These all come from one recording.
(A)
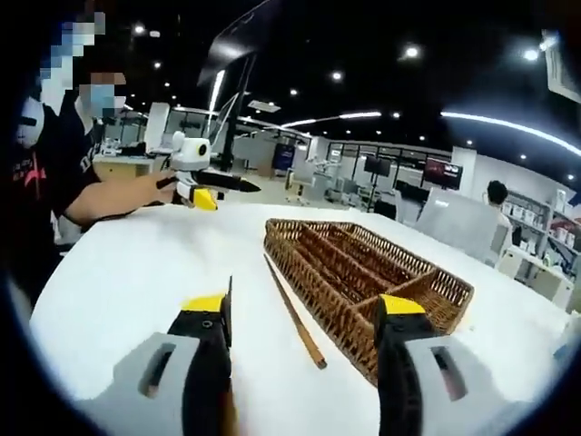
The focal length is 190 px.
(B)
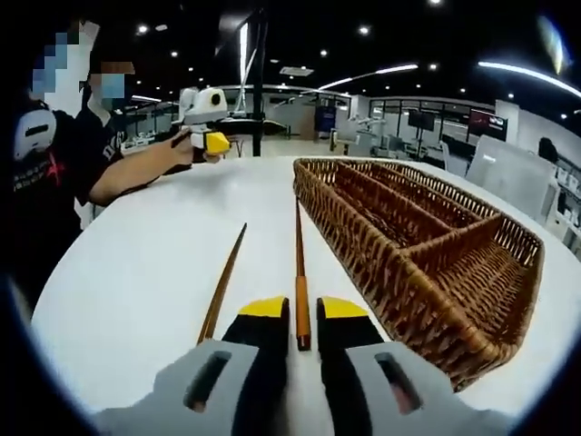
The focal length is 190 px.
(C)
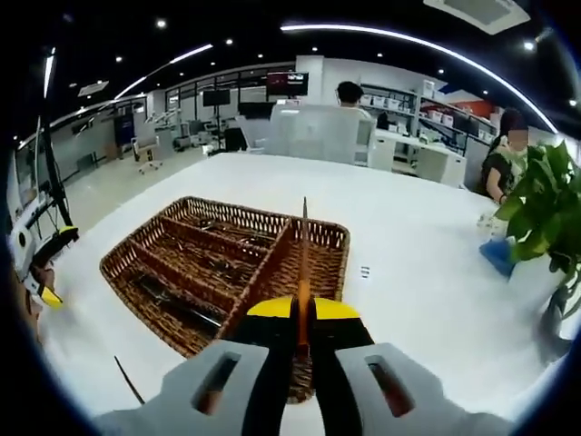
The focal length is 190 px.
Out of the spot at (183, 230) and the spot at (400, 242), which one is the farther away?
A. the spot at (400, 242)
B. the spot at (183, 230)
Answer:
A
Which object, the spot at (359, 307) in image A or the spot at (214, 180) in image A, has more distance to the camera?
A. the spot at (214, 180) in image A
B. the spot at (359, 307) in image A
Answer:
A
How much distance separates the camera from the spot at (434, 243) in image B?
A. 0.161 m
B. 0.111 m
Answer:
B
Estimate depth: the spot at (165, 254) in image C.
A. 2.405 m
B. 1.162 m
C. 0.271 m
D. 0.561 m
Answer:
C
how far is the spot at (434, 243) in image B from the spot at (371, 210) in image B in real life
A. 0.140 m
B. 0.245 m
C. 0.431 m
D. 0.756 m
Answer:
A
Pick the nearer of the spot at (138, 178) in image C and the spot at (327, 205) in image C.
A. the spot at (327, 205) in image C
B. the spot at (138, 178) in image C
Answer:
A
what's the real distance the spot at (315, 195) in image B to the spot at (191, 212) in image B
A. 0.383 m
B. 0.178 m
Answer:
B
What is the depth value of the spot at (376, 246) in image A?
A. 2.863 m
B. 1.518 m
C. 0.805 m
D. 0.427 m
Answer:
D
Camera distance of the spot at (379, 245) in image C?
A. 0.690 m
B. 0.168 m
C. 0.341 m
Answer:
C
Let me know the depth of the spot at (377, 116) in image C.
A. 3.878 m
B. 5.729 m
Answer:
A
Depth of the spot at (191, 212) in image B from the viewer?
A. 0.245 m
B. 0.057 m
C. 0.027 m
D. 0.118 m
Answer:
A
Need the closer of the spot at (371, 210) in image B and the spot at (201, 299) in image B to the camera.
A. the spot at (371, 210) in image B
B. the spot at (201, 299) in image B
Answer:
B
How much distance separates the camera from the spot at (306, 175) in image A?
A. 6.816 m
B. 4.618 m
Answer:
B
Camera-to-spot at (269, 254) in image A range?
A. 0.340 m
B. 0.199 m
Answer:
A
